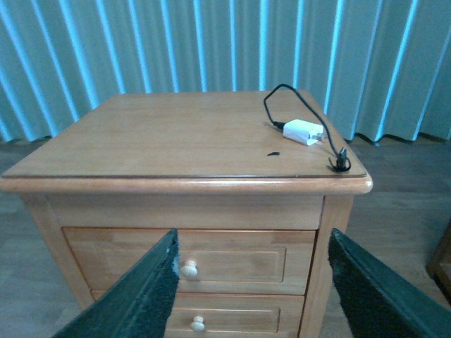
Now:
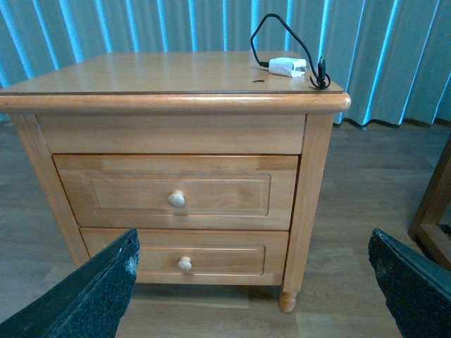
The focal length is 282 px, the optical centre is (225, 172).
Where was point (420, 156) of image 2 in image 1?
[436, 177]
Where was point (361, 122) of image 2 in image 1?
[374, 139]
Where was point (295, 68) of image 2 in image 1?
[311, 137]
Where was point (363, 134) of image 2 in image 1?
[376, 151]
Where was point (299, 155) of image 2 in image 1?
[316, 231]
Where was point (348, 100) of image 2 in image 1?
[369, 183]
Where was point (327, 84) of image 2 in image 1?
[347, 167]
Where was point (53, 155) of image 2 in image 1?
[63, 228]
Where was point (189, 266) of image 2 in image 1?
[202, 327]
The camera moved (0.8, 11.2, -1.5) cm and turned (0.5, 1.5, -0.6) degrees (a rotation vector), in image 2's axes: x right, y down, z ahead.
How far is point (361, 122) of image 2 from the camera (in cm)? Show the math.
In image 1: (374, 139)
Lens distortion: small
Without the rotation = (374, 139) rotated by (-0.5, -1.5, 0.6) degrees = (365, 143)
Parallax in y = 143 - 122 = 21 px
Pixels from centre = 143 - 172 = -29 px
Depth = (focal length × move down - pixels from centre × move ahead) / parallax = (282 × 11.2 - (-29) × (-1.5)) / 21 = (3158.4 - 43.5) / 21 = 3114.9 / 21 = 148.3 cm
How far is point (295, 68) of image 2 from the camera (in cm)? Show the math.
In image 1: (311, 137)
Lens distortion: small
Without the rotation = (311, 137) rotated by (-0.5, -1.5, 0.6) degrees = (303, 141)
Parallax in y = 141 - 68 = 73 px
Pixels from centre = 141 - 172 = -31 px
Depth = (focal length × move down - pixels from centre × move ahead) / parallax = (282 × 11.2 - (-31) × (-1.5)) / 73 = (3158.4 - 46.5) / 73 = 3111.9 / 73 = 42.6 cm
